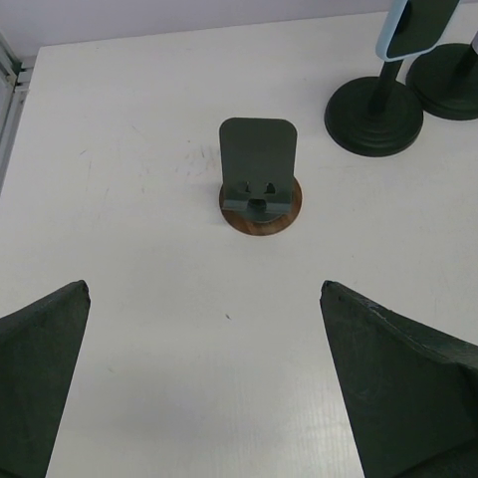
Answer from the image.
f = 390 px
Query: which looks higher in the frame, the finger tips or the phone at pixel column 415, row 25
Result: the phone at pixel column 415, row 25
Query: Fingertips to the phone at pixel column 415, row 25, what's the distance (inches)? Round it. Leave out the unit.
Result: 12
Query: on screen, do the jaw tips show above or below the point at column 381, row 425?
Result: above
